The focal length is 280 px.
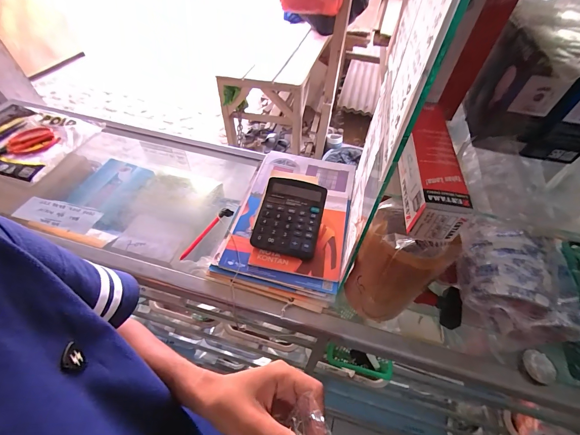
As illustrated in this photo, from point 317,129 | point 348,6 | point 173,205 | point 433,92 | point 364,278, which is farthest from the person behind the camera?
point 317,129

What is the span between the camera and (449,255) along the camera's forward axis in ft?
1.06

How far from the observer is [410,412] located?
3.260ft

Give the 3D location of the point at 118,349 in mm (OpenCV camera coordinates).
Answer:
(-177, 136, 289)

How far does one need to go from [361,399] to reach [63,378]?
104.8 centimetres

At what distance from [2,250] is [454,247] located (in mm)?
419

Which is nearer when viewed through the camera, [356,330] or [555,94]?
[555,94]

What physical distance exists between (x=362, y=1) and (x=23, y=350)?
1857mm

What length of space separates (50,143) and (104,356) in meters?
0.66

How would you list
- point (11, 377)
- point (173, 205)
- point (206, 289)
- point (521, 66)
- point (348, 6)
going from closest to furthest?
point (11, 377) < point (521, 66) < point (206, 289) < point (173, 205) < point (348, 6)

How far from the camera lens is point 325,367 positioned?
78.6 centimetres

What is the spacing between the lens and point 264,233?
1.719 ft

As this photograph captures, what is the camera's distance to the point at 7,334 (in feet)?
0.66

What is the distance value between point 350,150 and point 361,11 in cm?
91.7

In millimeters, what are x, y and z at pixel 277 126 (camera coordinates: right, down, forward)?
(-114, -822, 2531)

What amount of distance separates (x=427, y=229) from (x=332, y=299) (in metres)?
0.27

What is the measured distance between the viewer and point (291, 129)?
257.7 centimetres

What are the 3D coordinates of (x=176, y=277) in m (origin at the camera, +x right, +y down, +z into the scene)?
(-0.200, 0.107, 0.498)

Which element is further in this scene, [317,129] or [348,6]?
[317,129]

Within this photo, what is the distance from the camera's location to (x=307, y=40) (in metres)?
2.35

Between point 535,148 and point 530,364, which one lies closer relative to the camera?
point 535,148

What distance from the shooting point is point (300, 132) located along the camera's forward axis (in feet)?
8.32

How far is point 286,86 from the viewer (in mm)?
2041
